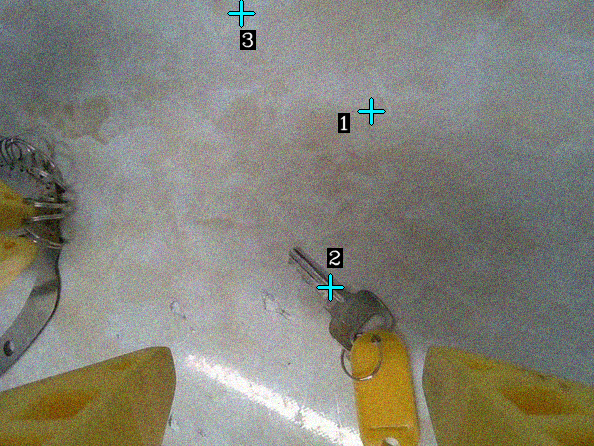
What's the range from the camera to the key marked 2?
It's 6.0 inches away.
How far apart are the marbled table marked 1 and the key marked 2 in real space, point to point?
Roughly 3.0 inches in a straight line.
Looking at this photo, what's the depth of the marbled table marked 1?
Approximately 6.1 inches.
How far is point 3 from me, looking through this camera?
Around 7.2 inches.
